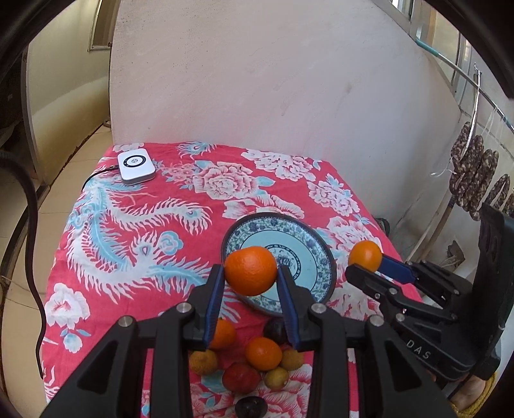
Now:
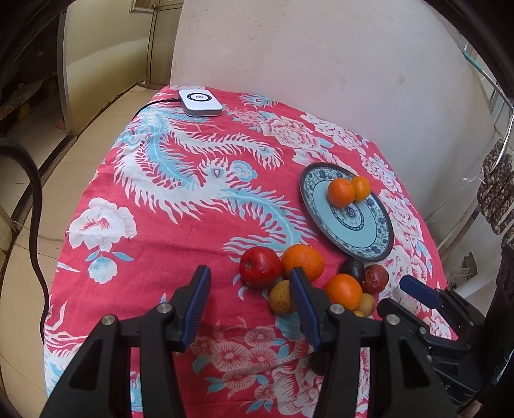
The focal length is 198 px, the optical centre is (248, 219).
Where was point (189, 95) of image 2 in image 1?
[125, 161]
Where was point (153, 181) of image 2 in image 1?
[96, 265]
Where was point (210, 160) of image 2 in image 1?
[141, 236]
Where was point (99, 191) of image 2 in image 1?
[59, 277]
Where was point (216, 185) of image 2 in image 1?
[145, 263]
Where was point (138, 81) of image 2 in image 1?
[103, 121]
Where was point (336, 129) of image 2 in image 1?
[281, 159]
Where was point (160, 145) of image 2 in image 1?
[100, 225]
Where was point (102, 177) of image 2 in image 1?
[59, 264]
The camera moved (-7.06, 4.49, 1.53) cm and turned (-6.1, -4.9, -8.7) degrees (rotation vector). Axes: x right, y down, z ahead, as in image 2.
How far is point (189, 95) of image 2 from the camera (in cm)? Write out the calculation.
Same point in image 1: (125, 161)
Lens distortion: too large to triangulate
Depth ~ 27.2 cm
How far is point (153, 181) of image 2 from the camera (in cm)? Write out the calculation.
Same point in image 1: (96, 265)
Lens distortion: too large to triangulate
Depth ~ 17.4 cm
